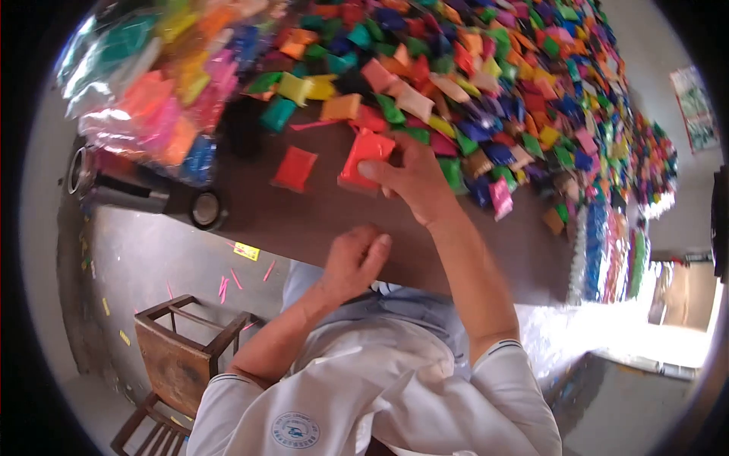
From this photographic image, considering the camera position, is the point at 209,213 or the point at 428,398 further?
the point at 209,213

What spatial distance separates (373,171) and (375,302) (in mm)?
303

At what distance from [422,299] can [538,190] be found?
360 millimetres

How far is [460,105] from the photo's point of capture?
1.211ft

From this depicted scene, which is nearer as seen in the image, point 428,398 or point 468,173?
point 428,398

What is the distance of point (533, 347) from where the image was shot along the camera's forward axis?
56.0 cm

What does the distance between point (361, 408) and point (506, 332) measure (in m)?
0.235

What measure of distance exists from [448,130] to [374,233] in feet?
0.707

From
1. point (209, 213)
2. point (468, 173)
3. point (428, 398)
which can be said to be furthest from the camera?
point (468, 173)

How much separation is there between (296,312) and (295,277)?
0.501 ft

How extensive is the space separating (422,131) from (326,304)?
310 mm

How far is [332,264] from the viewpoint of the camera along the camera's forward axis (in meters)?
0.311

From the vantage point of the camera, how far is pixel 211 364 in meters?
0.468

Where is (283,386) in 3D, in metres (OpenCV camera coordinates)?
(-0.116, 0.204, 0.223)

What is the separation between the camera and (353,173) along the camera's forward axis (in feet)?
0.838

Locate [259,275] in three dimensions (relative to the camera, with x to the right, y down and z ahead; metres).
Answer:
(-0.512, 0.224, 0.917)

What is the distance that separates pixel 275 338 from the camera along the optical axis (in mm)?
284

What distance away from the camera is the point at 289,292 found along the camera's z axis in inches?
17.74

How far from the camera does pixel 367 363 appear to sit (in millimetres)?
294

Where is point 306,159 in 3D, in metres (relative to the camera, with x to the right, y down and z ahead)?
(-0.107, -0.101, 0.342)

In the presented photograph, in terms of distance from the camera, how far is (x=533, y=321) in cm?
57.8

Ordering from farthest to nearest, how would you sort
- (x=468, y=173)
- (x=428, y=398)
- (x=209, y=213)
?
1. (x=468, y=173)
2. (x=209, y=213)
3. (x=428, y=398)
